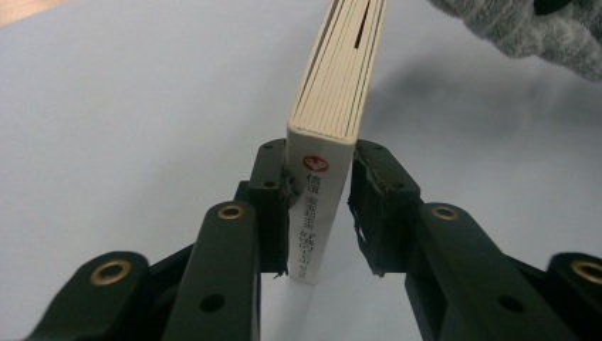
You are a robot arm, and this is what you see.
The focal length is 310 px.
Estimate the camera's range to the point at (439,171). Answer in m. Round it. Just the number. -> 0.22
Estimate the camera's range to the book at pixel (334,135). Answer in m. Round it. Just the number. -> 0.08
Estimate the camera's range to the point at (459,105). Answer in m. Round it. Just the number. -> 0.26
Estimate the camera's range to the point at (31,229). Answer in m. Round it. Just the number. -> 0.18
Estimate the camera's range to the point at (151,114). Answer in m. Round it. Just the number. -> 0.23
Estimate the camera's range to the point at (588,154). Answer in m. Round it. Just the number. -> 0.24
